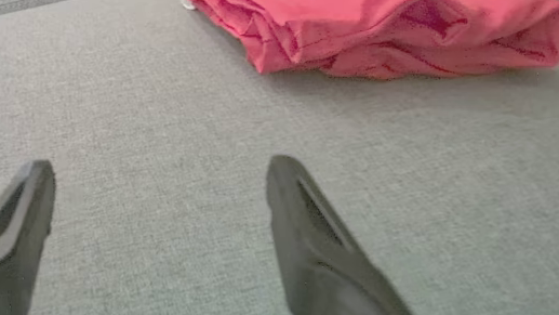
### Please compare the point at (488, 226) and the point at (557, 118) and say which is nearer to the camera. Use a full sentence.
Of the point at (488, 226) and the point at (557, 118), the lower depth value goes to the point at (488, 226).

### Camera distance of the point at (274, 8)? Use a full sentence.
The estimated depth of the point at (274, 8) from the camera is 27.3 centimeters.

### So how far away from us is the point at (546, 220) in this picture? Use a full sentence.
The point at (546, 220) has a depth from the camera of 22.8 centimeters.

